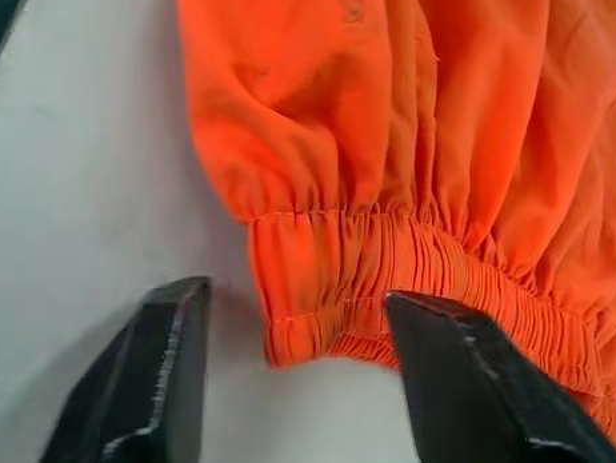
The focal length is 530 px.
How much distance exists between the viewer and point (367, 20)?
111 millimetres

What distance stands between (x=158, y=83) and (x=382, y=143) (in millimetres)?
47

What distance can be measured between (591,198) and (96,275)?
0.501 feet

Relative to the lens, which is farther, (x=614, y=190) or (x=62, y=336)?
(x=614, y=190)

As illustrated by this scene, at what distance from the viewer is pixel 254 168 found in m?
0.10

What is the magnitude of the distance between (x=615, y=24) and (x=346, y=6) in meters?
0.13

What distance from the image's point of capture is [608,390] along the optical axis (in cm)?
18.1

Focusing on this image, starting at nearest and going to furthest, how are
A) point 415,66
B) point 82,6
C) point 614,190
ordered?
point 82,6
point 415,66
point 614,190

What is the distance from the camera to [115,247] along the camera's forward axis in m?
0.10

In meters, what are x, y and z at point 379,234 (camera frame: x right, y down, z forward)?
(0.016, 0.001, 0.118)

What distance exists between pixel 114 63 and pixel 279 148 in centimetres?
3.6

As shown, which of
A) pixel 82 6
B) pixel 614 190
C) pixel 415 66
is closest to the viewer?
pixel 82 6

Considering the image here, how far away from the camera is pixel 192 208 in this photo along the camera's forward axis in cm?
10.5

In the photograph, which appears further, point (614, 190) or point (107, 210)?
point (614, 190)

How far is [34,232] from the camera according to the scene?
0.09 metres

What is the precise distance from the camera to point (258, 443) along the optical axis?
111 mm

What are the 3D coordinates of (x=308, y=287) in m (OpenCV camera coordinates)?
(0.000, 0.011, 0.105)

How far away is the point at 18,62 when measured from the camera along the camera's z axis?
9.0 cm

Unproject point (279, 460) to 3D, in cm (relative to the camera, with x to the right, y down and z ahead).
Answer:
(-0.6, 5.1, 11.4)

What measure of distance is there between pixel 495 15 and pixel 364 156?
65 mm

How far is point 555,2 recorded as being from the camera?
6.67 inches

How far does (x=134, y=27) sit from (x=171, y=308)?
5.7cm

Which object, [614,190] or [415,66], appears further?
[614,190]
